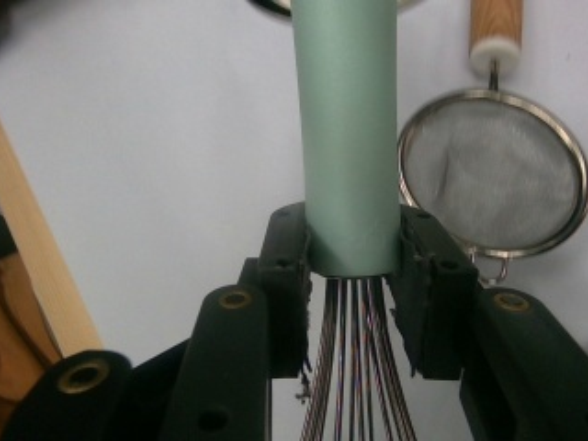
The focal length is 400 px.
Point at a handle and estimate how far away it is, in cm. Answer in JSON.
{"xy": [504, 39], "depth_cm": 16.0}
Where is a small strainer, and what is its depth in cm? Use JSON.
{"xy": [493, 162], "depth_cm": 17.4}
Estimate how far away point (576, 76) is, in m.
0.177
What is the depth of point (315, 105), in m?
0.086
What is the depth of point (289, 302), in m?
0.078
